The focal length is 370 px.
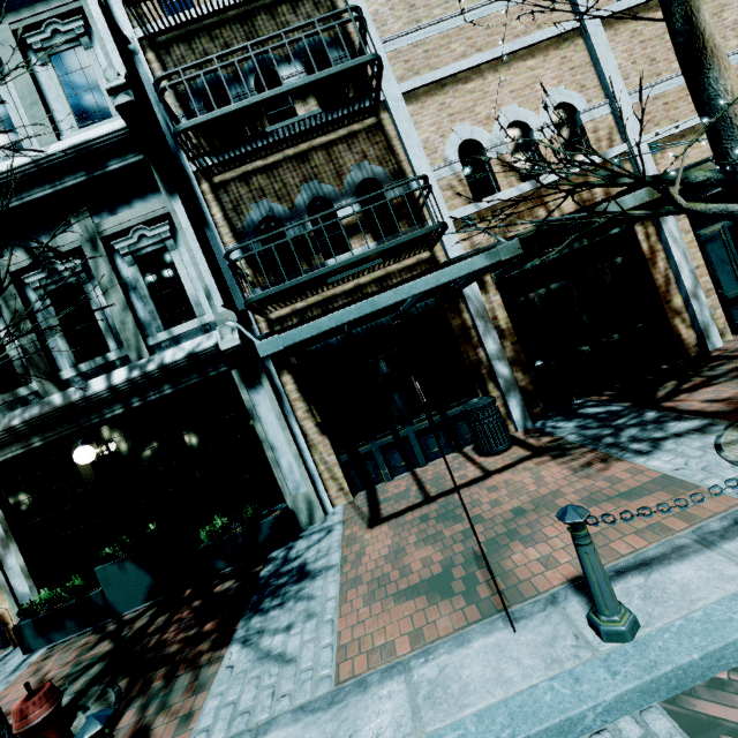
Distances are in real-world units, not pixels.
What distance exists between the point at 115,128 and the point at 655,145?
375 inches

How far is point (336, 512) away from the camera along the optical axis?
6535 millimetres

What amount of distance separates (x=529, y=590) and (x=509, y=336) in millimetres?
4783

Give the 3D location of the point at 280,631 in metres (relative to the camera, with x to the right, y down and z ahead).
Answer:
(-0.93, 2.76, 3.89)

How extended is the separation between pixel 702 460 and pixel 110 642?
7.85 metres

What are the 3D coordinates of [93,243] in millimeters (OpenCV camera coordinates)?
(-4702, -2139, 6309)

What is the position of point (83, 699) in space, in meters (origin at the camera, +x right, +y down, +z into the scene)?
(-3.16, 3.66, 4.09)

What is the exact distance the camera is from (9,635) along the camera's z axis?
6.35 m

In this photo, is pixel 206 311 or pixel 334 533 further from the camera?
pixel 206 311

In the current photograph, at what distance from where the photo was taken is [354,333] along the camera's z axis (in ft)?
22.3

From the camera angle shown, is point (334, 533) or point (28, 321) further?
point (28, 321)

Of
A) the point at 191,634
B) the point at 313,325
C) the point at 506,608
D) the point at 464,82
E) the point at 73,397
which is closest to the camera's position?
the point at 506,608

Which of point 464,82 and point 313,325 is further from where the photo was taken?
point 464,82

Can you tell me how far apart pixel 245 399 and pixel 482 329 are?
4.43 m

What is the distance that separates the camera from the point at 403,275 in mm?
6875

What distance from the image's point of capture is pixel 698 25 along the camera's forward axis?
302cm

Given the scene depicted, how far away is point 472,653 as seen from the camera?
273cm

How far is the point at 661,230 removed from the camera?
701cm

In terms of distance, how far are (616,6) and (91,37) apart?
9584 mm

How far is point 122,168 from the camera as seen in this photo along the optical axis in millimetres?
6152

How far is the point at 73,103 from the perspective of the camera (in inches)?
254

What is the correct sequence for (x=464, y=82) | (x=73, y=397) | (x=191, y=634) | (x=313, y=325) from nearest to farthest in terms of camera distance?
1. (x=313, y=325)
2. (x=191, y=634)
3. (x=73, y=397)
4. (x=464, y=82)

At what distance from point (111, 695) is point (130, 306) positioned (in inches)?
213
